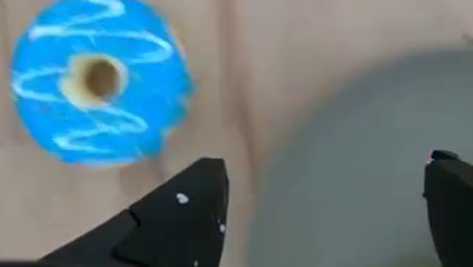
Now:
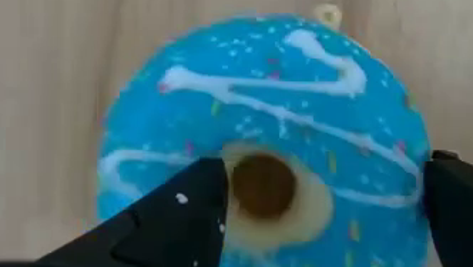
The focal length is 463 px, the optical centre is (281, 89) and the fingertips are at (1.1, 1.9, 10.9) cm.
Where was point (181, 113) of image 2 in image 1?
[44, 48]
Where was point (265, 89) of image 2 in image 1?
[79, 24]
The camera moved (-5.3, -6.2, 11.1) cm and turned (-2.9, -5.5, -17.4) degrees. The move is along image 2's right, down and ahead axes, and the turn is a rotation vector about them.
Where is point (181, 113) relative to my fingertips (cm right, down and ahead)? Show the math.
Match in image 1: (44, 48)
Lens distortion: small
Corrected for the turn = (44, 48) rotated by (2.9, 5.5, 17.4) degrees = (121, -34)
Disparity in y = -34 - 113 = -147 px
Pixels from centre = -34 - 89 = -123 px
Depth = (focal length × move down - pixels from centre × move ahead) / disparity = (463 × (-6.2) - (-123) × 11.1) / (-147) = (-2870.6 - (-1365.3)) / (-147) = -1505.3 / (-147) = 10.2 cm
Right of the camera = (x - centre x) × depth / focal length = (181 - 281) × 10.2 / 463 = -2.2 cm
Down from the camera = (y - centre y) × depth / focal length = (113 - 89) × 10.2 / 463 = 0.5 cm
Offset = (right, down, depth) - fingertips = (-2.2, 0.5, 10.2) - (1.1, 1.9, 10.9) = (-3.3, -1.4, -0.7) cm
If I closed now, would that point be between the fingertips? maybe
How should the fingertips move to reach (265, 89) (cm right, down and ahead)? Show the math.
Match in image 1: (79, 24)
Lens distortion: small
Corrected for the turn = (79, 24) rotated by (2.9, 5.5, 17.4) degrees = (158, -47)
Disparity in y = -47 - 89 = -136 px
Pixels from centre = -47 - 89 = -136 px
Depth = (focal length × move down - pixels from centre × move ahead) / disparity = (463 × (-6.2) - (-136) × 11.1) / (-136) = (-2870.6 - (-1509.6)) / (-136) = -1361 / (-136) = 10.0 cm
Right of the camera = (x - centre x) × depth / focal length = (265 - 281) × 10.0 / 463 = -0.3 cm
Down from the camera = (y - centre y) × depth / focal length = (89 - 89) × 10.0 / 463 = 0.0 cm
Offset = (right, down, depth) - fingertips = (-0.3, 0.0, 10.0) - (1.1, 1.9, 10.9) = (-1.4, -1.9, -0.9) cm
If I closed now, would that point be between the fingertips? no
